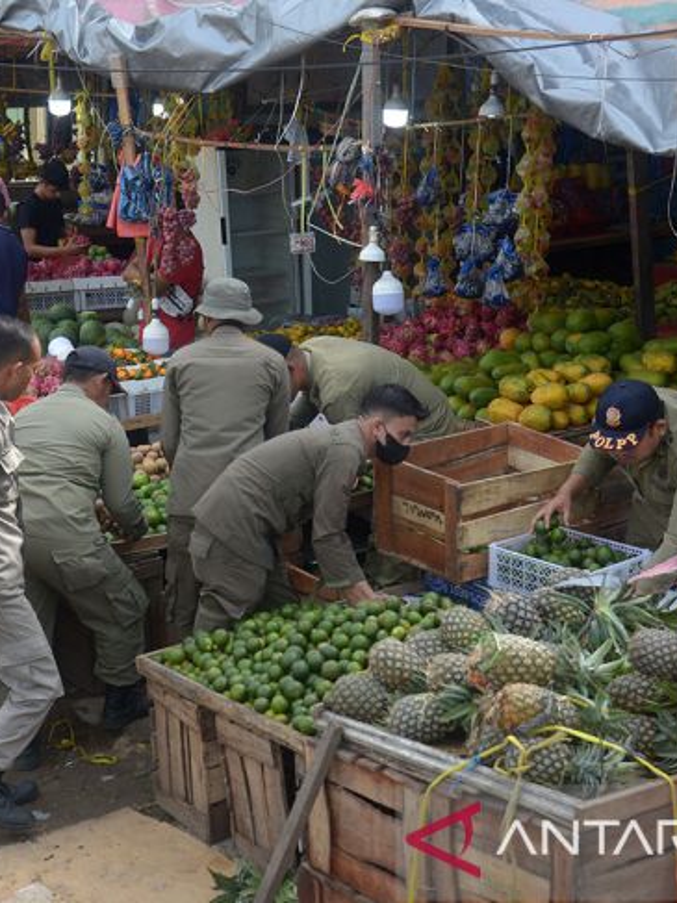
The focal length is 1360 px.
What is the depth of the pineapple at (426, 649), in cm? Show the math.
Endpoints: (412, 633), (431, 661)
Physical span ≈ 11.6 cm
Span in pixels = √((431 − 412)² + (661 − 633)²) = 34 px
Depth = focal length × physical span ÷ span in pixels = 1360 × 11.6 ÷ 34 = 464.0 cm
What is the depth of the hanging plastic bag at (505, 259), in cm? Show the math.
Endpoints: (507, 238), (507, 281)
Physical span ≈ 27.1 cm
Span in pixels = 281 − 238 = 43 px
Depth = focal length × physical span ÷ span in pixels = 1360 × 27.1 ÷ 43 = 857.1 cm
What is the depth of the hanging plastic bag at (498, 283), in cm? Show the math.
Endpoints: (493, 265), (501, 305)
Physical span ≈ 25.8 cm
Span in pixels = √((501 − 493)² + (305 − 265)²) = 41 px
Depth = focal length × physical span ÷ span in pixels = 1360 × 25.8 ÷ 41 = 855.8 cm
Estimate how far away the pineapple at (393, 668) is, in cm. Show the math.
Endpoints: (367, 665), (426, 665)
Physical span ≈ 19.4 cm
Span in pixels = 426 − 367 = 59 px
Depth = focal length × physical span ÷ span in pixels = 1360 × 19.4 ÷ 59 = 447.2 cm
